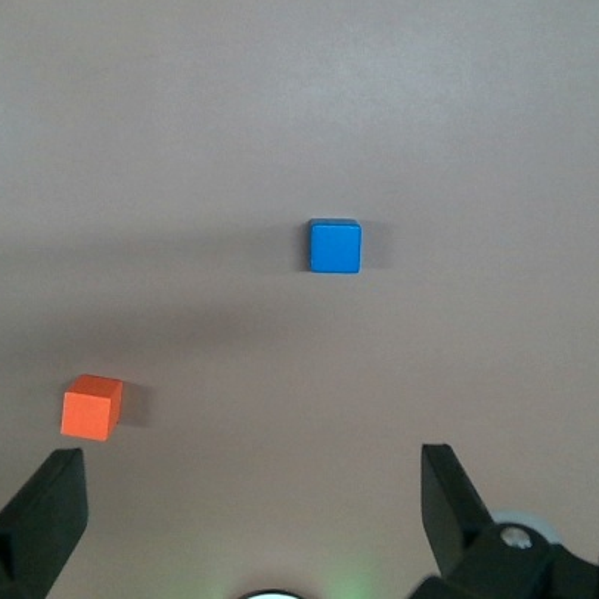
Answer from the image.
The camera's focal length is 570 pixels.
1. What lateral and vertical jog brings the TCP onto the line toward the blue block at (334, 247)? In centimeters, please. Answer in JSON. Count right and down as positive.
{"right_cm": 5.7, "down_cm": -1.2}
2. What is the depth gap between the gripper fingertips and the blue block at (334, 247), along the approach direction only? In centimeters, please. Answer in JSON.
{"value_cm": 41.2}
